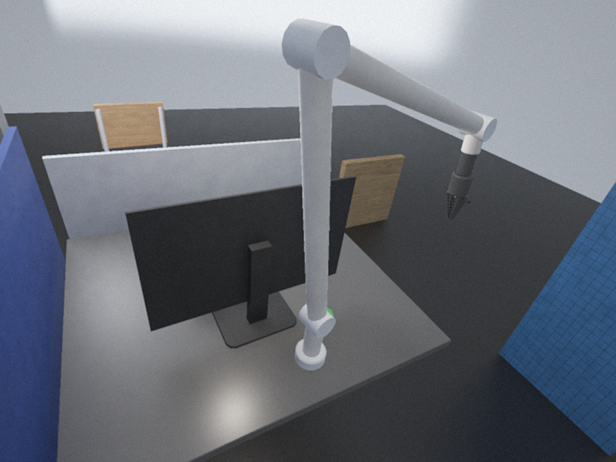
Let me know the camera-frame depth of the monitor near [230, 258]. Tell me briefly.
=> Maybe 85.9 centimetres.
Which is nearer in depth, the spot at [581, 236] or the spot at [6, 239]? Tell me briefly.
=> The spot at [6, 239] is nearer.
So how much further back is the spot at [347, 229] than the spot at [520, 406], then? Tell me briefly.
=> It's 116.4 centimetres deeper.
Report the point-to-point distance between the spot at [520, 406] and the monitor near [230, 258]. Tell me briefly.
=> They're about 173.1 centimetres apart.
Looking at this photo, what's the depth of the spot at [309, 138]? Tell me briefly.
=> The camera is 52.0 centimetres from the spot at [309, 138].
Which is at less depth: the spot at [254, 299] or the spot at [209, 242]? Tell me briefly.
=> The closer one is the spot at [209, 242].
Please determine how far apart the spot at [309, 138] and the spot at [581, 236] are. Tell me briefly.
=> Just about 155.9 centimetres.
